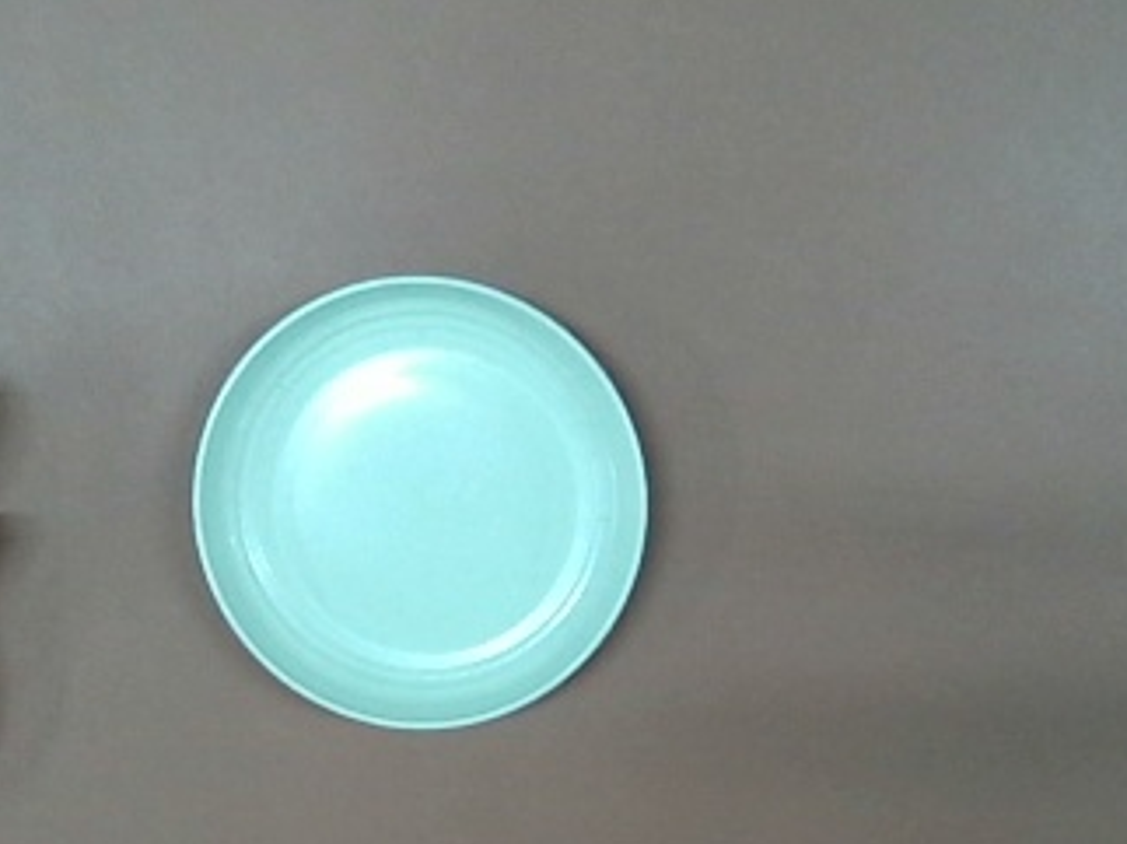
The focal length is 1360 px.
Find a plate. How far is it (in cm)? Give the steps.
Location: (418, 506)
Endpoints: (194, 502), (645, 502)
Size in pixels = 645 - 194 = 451 px
Real size ~ 19.9 cm
Depth = focal length * real size / size in pixels = 1360 * 19.9 / 451 = 60.0 cm
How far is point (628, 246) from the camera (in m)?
0.596
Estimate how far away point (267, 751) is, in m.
0.641
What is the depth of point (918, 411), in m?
0.607
